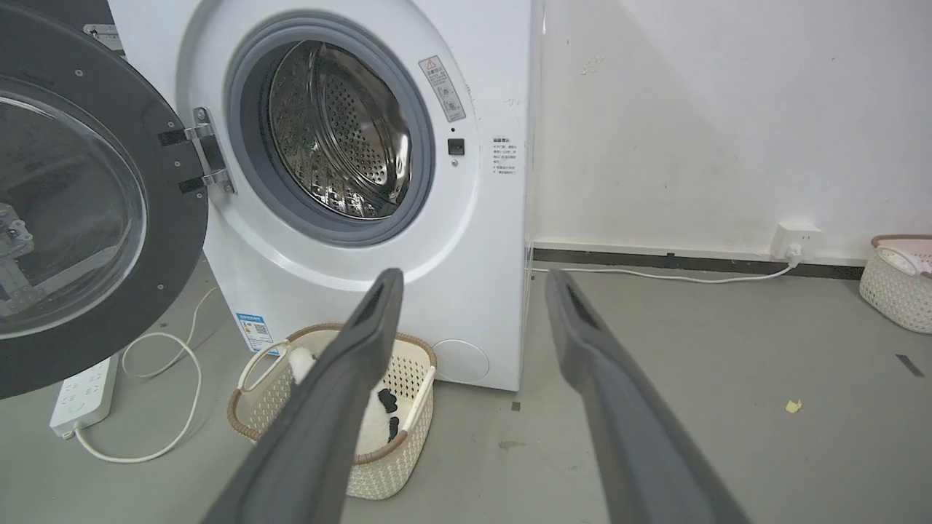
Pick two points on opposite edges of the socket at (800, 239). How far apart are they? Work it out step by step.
Real size ≈ 11.9 cm
Endpoints: (773, 239), (822, 240)
Size in pixels = √((822 - 773)² + (240 - 239)²) = 49 px
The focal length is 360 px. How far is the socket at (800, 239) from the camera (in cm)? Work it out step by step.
Depth = focal length × real size / size in pixels = 360 × 11.9 / 49 = 87.4 cm
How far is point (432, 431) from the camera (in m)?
0.649
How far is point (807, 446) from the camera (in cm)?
56.9
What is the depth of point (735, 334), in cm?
81.1
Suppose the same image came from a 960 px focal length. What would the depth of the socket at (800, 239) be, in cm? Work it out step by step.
Depth = focal length × real size / size in pixels = 960 × 11.9 / 49 = 233.1 cm
